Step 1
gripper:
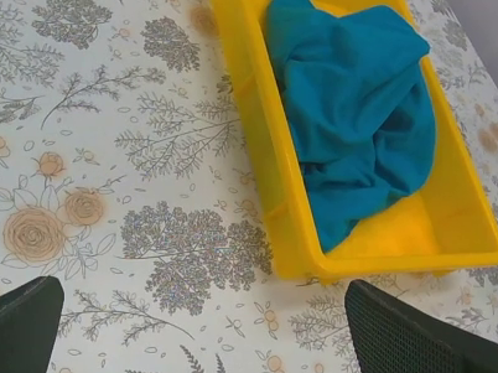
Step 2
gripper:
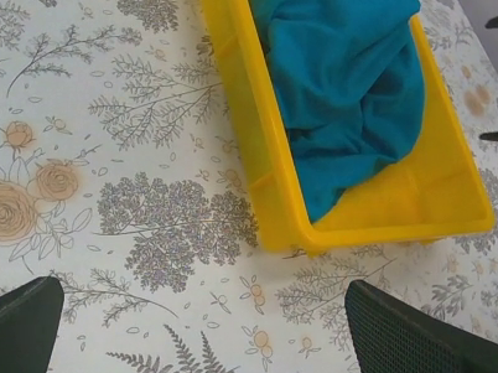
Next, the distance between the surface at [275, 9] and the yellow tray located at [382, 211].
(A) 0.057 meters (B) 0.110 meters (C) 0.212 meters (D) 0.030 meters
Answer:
(C)
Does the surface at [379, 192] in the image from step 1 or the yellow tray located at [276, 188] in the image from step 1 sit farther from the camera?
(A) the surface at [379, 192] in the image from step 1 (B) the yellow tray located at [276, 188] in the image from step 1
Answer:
(A)
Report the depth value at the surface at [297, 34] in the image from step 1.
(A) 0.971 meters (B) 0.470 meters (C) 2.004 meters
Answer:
(B)
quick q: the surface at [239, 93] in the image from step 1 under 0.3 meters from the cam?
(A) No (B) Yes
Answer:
(A)
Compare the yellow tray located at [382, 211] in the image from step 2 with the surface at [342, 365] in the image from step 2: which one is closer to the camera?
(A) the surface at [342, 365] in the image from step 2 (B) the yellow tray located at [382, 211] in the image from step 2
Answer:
(A)
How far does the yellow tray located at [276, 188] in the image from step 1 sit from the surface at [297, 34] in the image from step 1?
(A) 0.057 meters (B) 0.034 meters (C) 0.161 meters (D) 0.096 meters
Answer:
(C)
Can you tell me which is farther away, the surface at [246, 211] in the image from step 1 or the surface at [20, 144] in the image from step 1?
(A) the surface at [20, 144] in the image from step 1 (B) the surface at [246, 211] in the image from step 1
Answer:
(B)
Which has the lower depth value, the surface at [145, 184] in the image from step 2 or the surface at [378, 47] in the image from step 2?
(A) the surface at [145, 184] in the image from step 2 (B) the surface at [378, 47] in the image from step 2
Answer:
(A)
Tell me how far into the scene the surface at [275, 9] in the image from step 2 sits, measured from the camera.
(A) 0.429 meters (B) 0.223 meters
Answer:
(A)
